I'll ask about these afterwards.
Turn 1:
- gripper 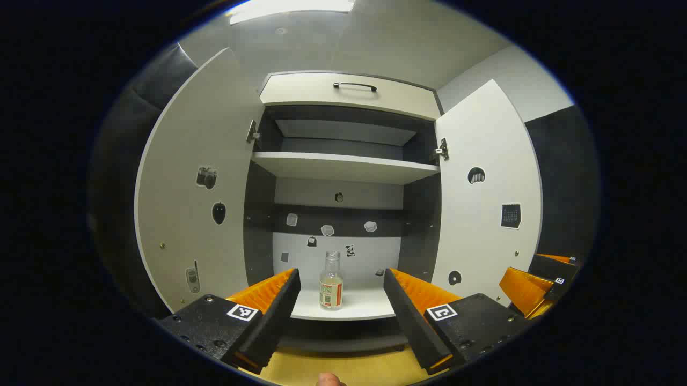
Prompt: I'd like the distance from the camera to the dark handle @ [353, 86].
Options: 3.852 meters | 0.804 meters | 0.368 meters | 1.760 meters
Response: 0.368 meters

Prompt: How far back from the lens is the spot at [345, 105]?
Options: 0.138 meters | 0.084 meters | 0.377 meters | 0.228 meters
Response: 0.377 meters

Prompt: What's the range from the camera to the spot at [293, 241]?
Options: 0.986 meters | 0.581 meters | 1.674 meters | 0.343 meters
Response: 0.581 meters

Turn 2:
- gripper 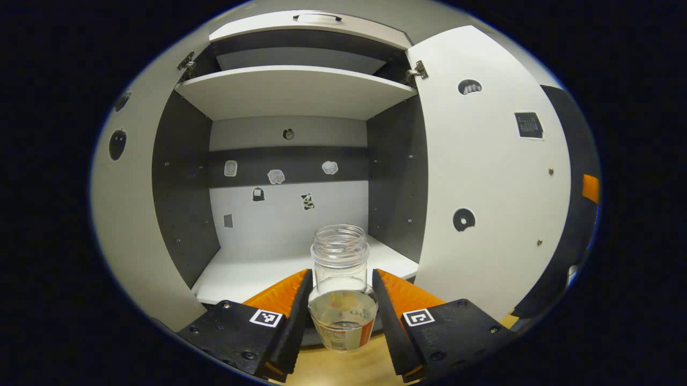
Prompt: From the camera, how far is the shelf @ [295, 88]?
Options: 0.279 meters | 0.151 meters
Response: 0.279 meters

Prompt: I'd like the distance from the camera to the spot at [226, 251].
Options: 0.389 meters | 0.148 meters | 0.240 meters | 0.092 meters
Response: 0.389 meters

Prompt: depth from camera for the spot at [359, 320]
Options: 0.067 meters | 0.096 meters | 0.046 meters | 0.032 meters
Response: 0.096 meters

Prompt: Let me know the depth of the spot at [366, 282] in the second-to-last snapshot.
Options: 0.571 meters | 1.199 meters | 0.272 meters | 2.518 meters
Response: 0.571 meters

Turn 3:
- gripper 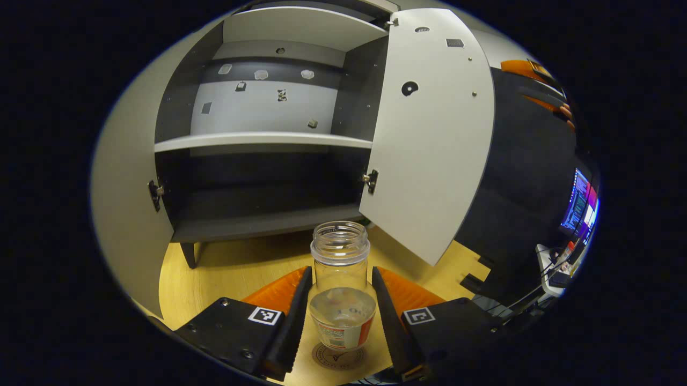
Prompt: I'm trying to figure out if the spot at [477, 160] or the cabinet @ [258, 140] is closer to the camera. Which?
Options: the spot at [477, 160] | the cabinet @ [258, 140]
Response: the spot at [477, 160]

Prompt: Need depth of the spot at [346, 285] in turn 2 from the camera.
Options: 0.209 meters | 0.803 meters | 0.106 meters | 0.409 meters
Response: 0.106 meters

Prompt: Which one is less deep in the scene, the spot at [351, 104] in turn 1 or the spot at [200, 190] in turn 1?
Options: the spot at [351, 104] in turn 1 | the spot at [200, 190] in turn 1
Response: the spot at [200, 190] in turn 1

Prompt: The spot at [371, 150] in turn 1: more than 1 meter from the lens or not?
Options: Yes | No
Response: No

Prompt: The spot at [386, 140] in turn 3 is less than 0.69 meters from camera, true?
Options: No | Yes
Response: Yes

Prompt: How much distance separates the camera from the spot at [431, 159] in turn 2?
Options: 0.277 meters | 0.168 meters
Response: 0.277 meters

